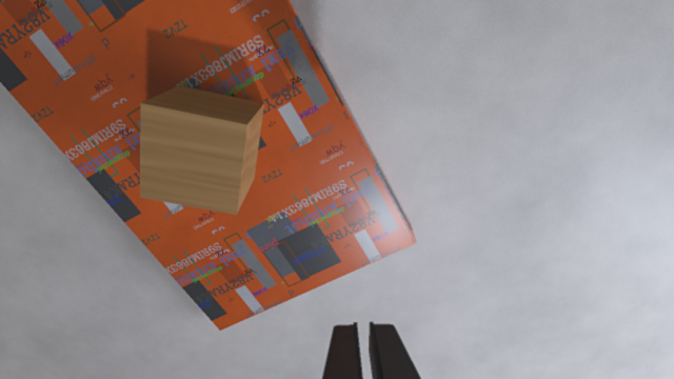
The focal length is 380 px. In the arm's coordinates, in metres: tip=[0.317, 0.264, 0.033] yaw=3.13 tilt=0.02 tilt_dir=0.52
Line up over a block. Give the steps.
Block: pixel (199, 148)
Going straight down, the gripper lands at: (348, 185)
Error right in the image ≈ -0.065 m
Error up in the image ≈ 0.036 m
Image right, in the arm's axes = (cos(yaw), sin(yaw)) = (cos(3.13), sin(3.13)) = (-1.000, 0.012)
Image up, in the arm's axes = (-sin(yaw), cos(yaw)) = (-0.012, -1.000)
Move = error right × image right + error up × image up = -0.065 × (-1.000, 0.012) + 0.036 × (-0.012, -1.000) = (0.065, -0.037) m
Goal = tip + move = (0.317, 0.264) + (0.065, -0.037) = (0.382, 0.227) m
Length of the move = √(0.065² + (-0.037)²) = 0.075 m
Lined up before the move (within 0.02 m)? 0.075 ≥ 0.02, so no
